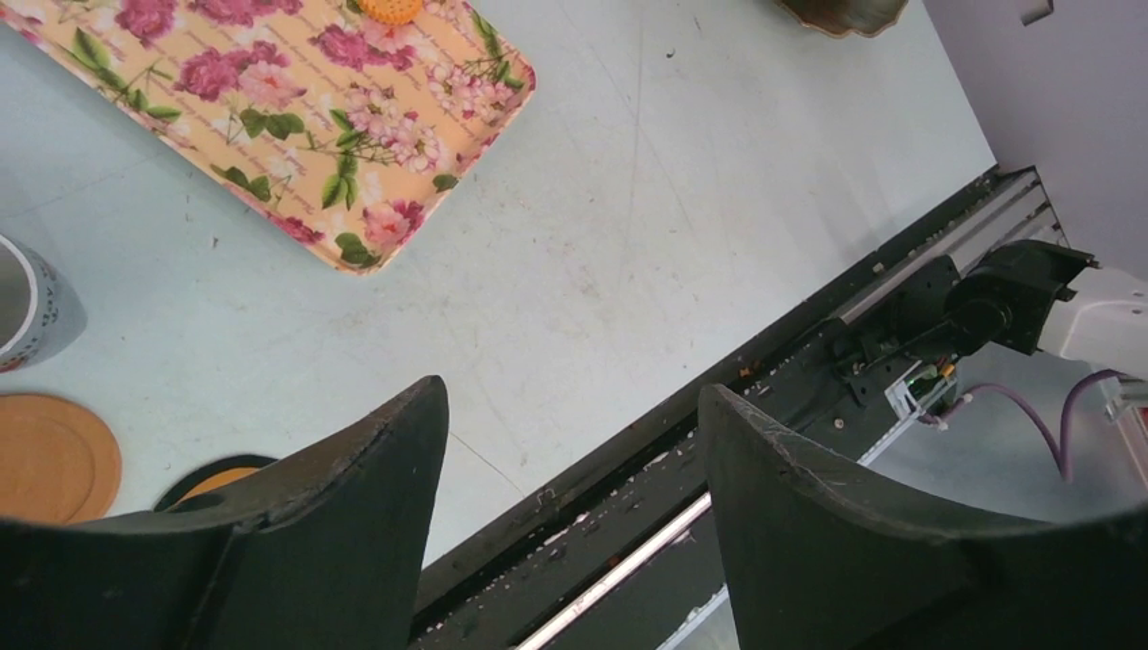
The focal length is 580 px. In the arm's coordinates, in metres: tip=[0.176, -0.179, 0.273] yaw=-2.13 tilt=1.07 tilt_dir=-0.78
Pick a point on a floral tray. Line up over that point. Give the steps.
Floral tray: pixel (271, 122)
Going straight down, the gripper lands at: (426, 406)
Offset right in the image ≈ -0.106 m
Offset up in the image ≈ 0.183 m
Image right, in the arm's axes = (cos(yaw), sin(yaw)) = (cos(-2.13), sin(-2.13)) = (-0.531, -0.848)
Image up, in the arm's axes = (-sin(yaw), cos(yaw)) = (0.848, -0.531)
Move = offset right · image right + offset up · image up = -0.106 · (-0.531, -0.848) + 0.183 · (0.848, -0.531) = (0.211, -0.007) m
Goal = tip + move = (0.176, -0.179) + (0.211, -0.007) = (0.387, -0.186) m
Length of the move = √(0.211² + (-0.007)²) = 0.211 m
Lined up to begin with (within 0.02 m)? 0.211 ≥ 0.02, so no
